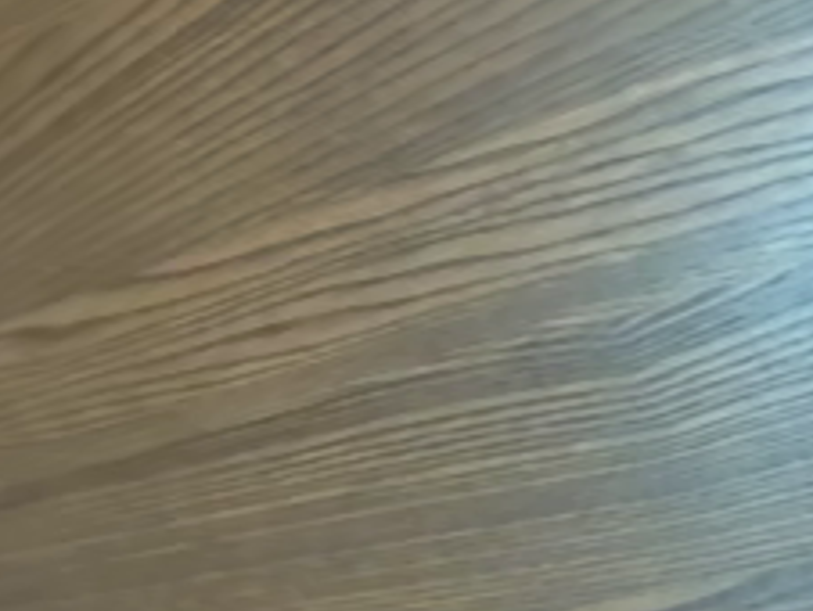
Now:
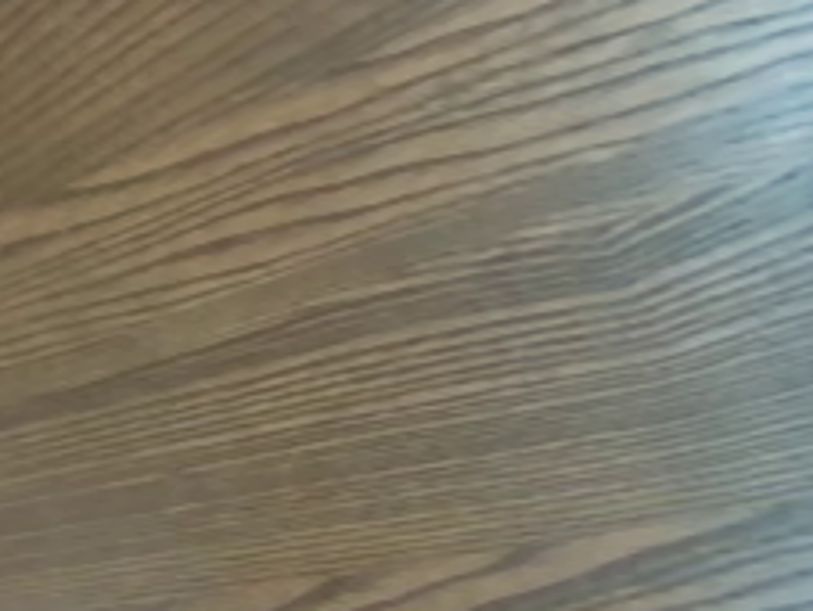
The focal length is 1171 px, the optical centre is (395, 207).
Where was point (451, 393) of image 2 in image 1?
[472, 468]
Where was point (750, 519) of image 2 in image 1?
[736, 587]
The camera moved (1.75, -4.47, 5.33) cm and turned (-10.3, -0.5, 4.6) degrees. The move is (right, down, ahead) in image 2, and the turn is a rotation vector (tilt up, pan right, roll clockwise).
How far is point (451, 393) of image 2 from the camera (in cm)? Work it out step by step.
Match in image 1: (472, 468)
Lens distortion: small
Corrected for the turn = (472, 468) rotated by (10.3, 0.5, -4.6) degrees = (492, 246)
Parallax in y = 246 − 393 = -147 px
Pixels from centre = 246 − 207 = 39 px
Depth = (focal length × move down − pixels from centre × move ahead) ÷ parallax = (1171 × (-4.47) − 39 × 5.33) ÷ (-147) = (-5234.37 − 207.87) ÷ (-147) = -5442.24 ÷ (-147) = 37.0 cm
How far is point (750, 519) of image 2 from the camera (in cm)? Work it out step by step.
Match in image 1: (736, 587)
Lens distortion: small
Corrected for the turn = (736, 587) rotated by (10.3, 0.5, -4.6) degrees = (754, 338)
Parallax in y = 338 − 519 = -181 px
Pixels from centre = 338 − 207 = 131 px
Depth = (focal length × move down − pixels from centre × move ahead) ÷ parallax = (1171 × (-4.47) − 131 × 5.33) ÷ (-181) = (-5234.37 − 698.23) ÷ (-181) = -5932.6 ÷ (-181) = 32.8 cm
